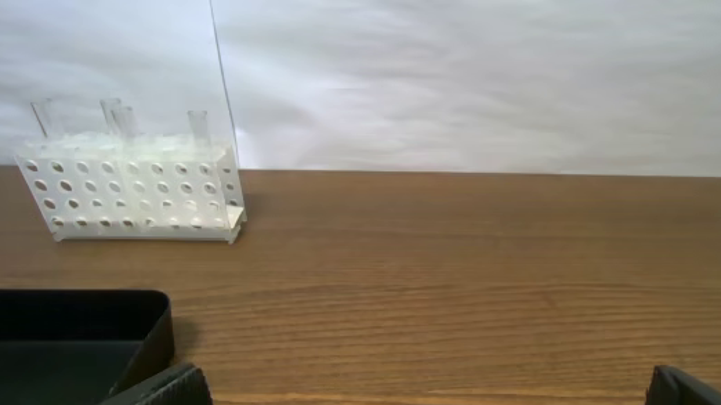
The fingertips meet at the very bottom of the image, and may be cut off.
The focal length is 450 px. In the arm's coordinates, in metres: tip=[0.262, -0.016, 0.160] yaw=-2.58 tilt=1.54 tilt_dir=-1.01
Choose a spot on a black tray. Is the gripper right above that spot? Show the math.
Black tray: at (79, 343)
Where the gripper would land: below the picture
Gap right in the picture: about -0.253 m
Gap up in the picture: about 0.178 m
Picture right, in the arm's axes = (cos(yaw), sin(yaw)) = (cos(-2.58), sin(-2.58)) = (-0.846, -0.533)
Picture up, in the arm's axes = (-sin(yaw), cos(yaw)) = (0.533, -0.846)
Move = gap right * picture right + gap up * picture up = -0.253 * (-0.846, -0.533) + 0.178 * (0.533, -0.846) = (0.309, -0.016) m
Goal = tip + move = (0.262, -0.016) + (0.309, -0.016) = (0.571, -0.032) m
Distance to move = sqrt(0.309^2 + (-0.016)^2) = 0.309 m
Lined up (within 0.02 m)? 0.309 >= 0.02, so no
